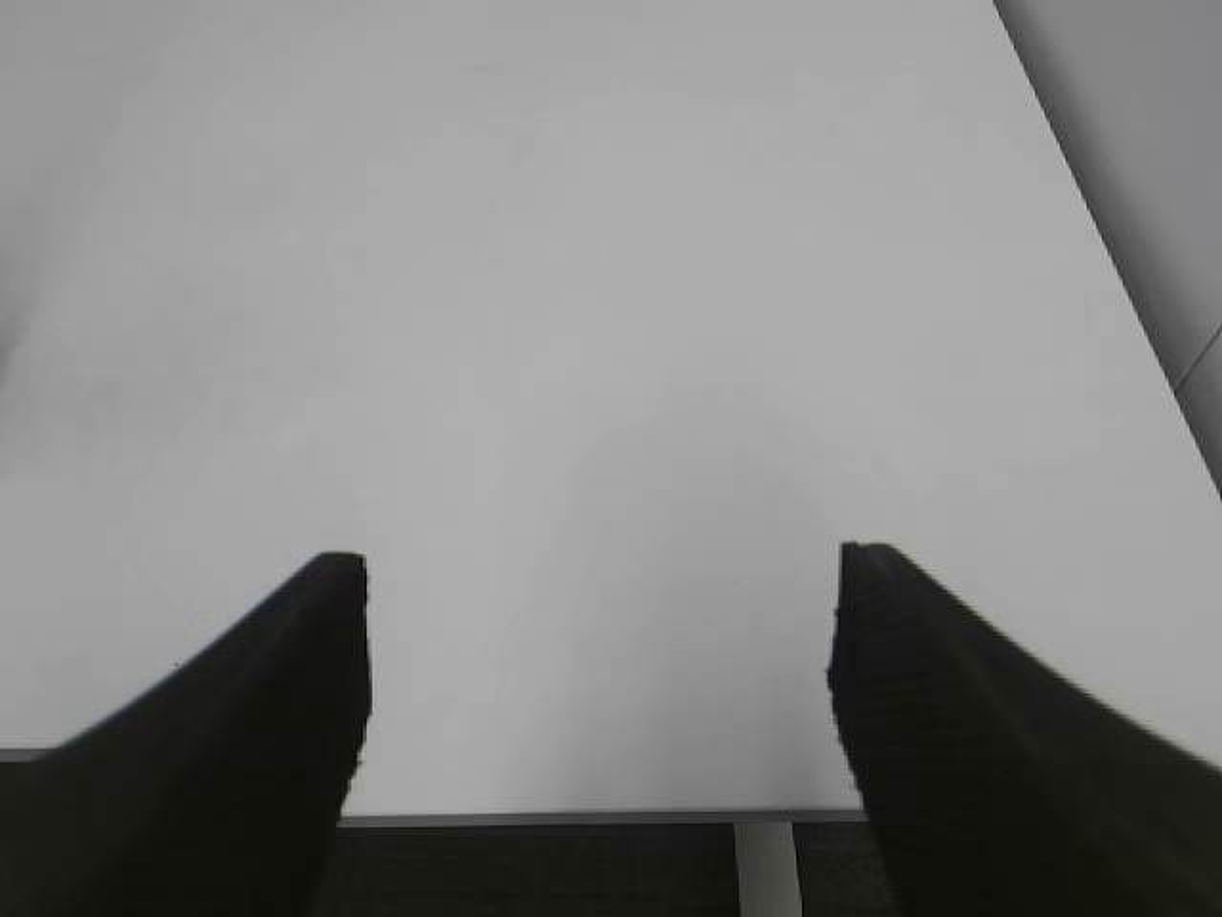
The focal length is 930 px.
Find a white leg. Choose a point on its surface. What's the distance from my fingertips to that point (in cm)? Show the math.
Where the fingertips would meet: at (606, 620), depth ≈ 12.1 cm
White leg: at (764, 870), depth ≈ 115.7 cm
Ahead = object depth - fingertip depth = 115.7 - 12.1 = 103.6 cm
Right of the fingertips ≈ 18.4 cm
Down from the fingertips ≈ 52.2 cm
Total distance = sqrt(ahead^2 + right^2 + down^2) = sqrt(103.6^2 + 18.4^2 + 52.2^2) = 117.5 cm
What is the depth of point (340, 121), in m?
0.552
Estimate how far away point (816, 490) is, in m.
0.409
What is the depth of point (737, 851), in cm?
116.7
